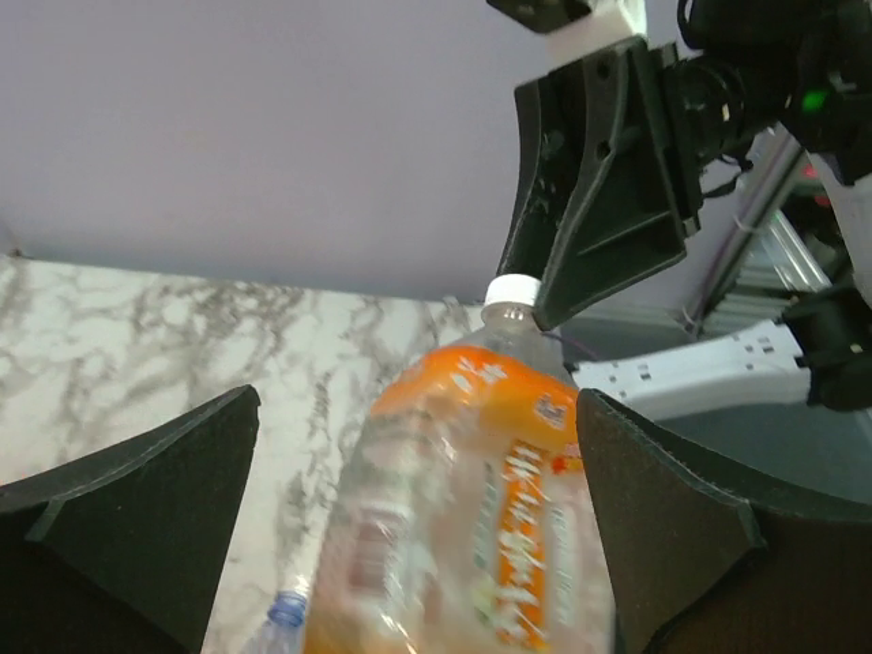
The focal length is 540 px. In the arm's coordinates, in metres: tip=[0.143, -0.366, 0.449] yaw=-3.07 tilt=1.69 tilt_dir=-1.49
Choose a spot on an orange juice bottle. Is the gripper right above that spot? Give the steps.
Orange juice bottle: pixel (461, 548)
Where the gripper would land: (412, 470)
Gap right in the picture: about 0.017 m
Gap up in the picture: about -0.018 m
Picture right, in the arm's axes = (cos(yaw), sin(yaw)) = (cos(-3.07), sin(-3.07)) = (-0.997, -0.072)
Picture up, in the arm's axes = (-sin(yaw), cos(yaw)) = (0.072, -0.997)
Move = gap right * picture right + gap up * picture up = 0.017 * (-0.997, -0.072) + (-0.018) * (0.072, -0.997) = (-0.018, 0.017) m
New position = tip + move = (0.143, -0.366) + (-0.018, 0.017) = (0.125, -0.349) m
Length of the move = sqrt((-0.018)^2 + 0.017^2) = 0.025 m
Lined up (within 0.02 m)? 0.025 >= 0.02, so no
